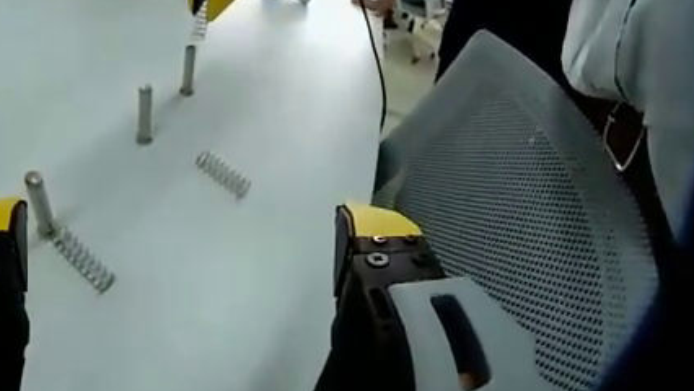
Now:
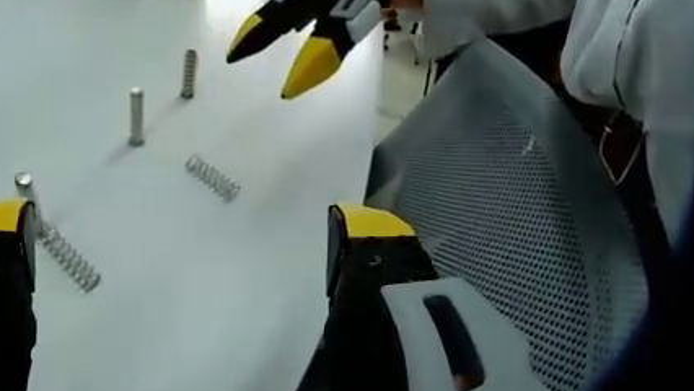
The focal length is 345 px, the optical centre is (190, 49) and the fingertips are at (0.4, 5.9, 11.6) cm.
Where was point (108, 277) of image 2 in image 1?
[121, 276]
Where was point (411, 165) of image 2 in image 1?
[415, 161]
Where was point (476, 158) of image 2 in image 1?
[481, 154]
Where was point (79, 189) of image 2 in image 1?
[88, 187]
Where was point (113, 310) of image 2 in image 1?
[123, 308]
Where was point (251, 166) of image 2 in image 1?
[262, 161]
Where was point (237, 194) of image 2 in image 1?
[248, 190]
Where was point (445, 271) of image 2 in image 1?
[453, 265]
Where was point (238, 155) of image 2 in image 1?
[248, 150]
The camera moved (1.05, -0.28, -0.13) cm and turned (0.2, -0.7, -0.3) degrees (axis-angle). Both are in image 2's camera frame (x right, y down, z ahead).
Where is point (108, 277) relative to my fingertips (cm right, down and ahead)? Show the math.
Match in image 1: (121, 276)
Lens distortion: too large to triangulate
Depth ≈ 18.7 cm
Right of the camera ≈ -5.4 cm
Down from the camera ≈ 15.0 cm
Offset = (right, down, depth) − fingertips = (-5.4, 15.0, 18.7) − (0.4, 5.9, 11.6) = (-5.8, 9.1, 7.1) cm
Between the fingers? no
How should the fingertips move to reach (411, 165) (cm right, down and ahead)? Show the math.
Match in image 1: (415, 161)
Lens distortion: too large to triangulate
Depth ≈ 26.3 cm
Right of the camera ≈ 20.7 cm
Down from the camera ≈ 10.9 cm
Offset = (right, down, depth) − fingertips = (20.7, 10.9, 26.3) − (0.4, 5.9, 11.6) = (20.3, 5.0, 14.7) cm
Between the fingers? no
